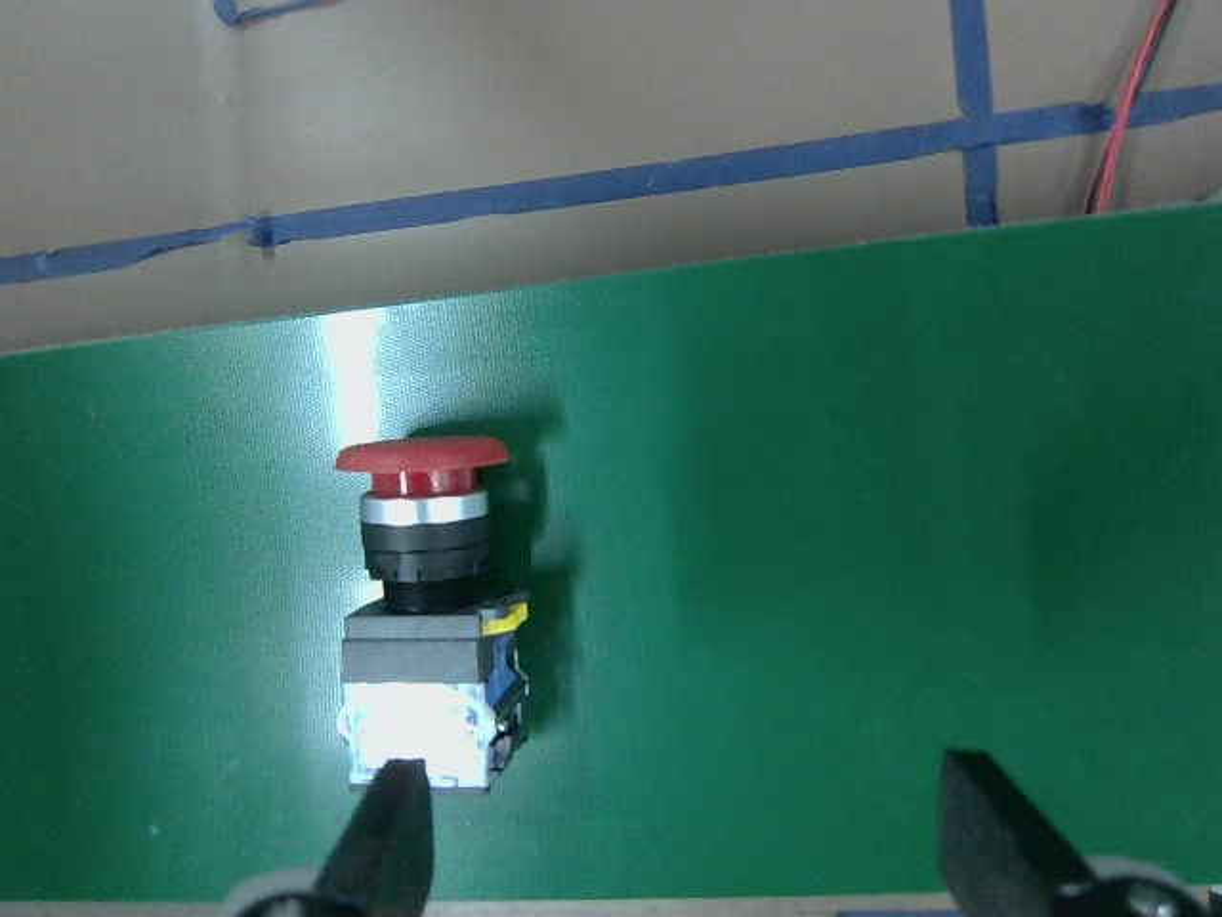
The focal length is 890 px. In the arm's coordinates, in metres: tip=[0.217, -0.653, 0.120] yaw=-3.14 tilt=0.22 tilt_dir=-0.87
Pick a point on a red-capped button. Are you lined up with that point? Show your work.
Red-capped button: pixel (430, 467)
Going straight down, the gripper lands at: (699, 715)
Offset right in the picture ≈ -0.057 m
Offset up in the picture ≈ 0.060 m
Picture right, in the arm's axes = (cos(yaw), sin(yaw)) = (cos(-3.14), sin(-3.14)) = (-1.000, -0.002)
Picture up, in the arm's axes = (-sin(yaw), cos(yaw)) = (0.002, -1.000)
Move = offset right * picture right + offset up * picture up = -0.057 * (-1.000, -0.002) + 0.060 * (0.002, -1.000) = (0.057, -0.060) m
Goal = tip + move = (0.217, -0.653) + (0.057, -0.060) = (0.274, -0.713) m
Distance to move = sqrt(0.057^2 + (-0.060)^2) = 0.083 m
Lined up (within 0.02 m)? 0.083 >= 0.02, so no
